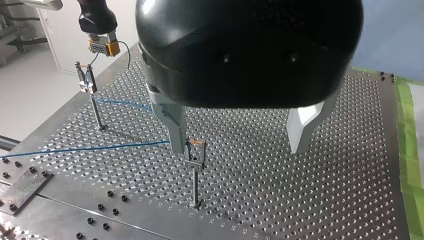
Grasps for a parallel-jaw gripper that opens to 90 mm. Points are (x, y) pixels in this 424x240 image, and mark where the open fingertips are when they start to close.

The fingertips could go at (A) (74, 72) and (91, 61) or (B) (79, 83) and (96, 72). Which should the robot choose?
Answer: B

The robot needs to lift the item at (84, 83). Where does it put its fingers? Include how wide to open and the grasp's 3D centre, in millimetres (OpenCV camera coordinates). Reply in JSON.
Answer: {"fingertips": [[77, 83], [95, 71]], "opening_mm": 49, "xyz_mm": [-260, -105, 616]}

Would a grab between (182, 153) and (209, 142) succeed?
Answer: Yes

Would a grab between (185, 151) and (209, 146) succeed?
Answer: Yes

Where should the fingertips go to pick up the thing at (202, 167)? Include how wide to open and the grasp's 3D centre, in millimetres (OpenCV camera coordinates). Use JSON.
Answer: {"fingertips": [[185, 135], [208, 168]], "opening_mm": 81, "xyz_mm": [-30, 34, 482]}

